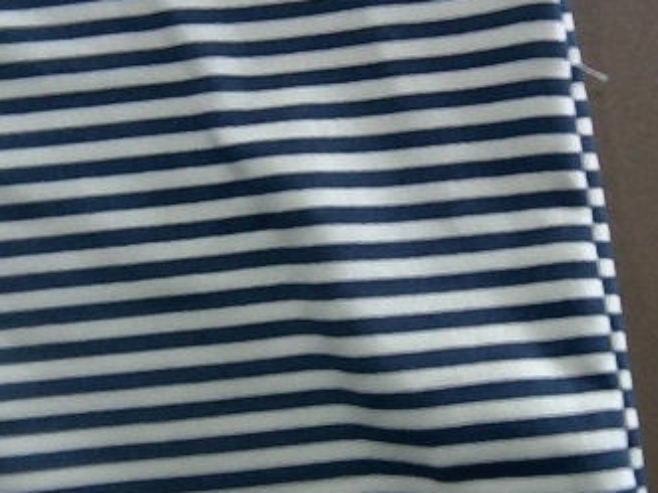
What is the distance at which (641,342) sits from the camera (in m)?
0.155

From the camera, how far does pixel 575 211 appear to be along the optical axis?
6.04 inches

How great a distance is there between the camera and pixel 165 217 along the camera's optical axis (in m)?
0.167

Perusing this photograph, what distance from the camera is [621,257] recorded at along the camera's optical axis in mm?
156

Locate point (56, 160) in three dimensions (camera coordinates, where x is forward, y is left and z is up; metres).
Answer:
(0.171, 0.049, 0.016)

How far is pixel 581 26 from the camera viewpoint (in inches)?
6.26

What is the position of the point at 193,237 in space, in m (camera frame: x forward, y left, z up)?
(0.165, 0.024, 0.002)

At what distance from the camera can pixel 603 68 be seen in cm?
15.8

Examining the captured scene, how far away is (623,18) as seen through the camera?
0.518 feet

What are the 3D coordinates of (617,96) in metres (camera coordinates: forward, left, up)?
(0.157, -0.050, 0.026)

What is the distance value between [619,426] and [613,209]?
0.037 metres

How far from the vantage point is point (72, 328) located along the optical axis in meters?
0.167

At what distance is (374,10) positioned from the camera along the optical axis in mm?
164

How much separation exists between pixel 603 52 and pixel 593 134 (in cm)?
1.5
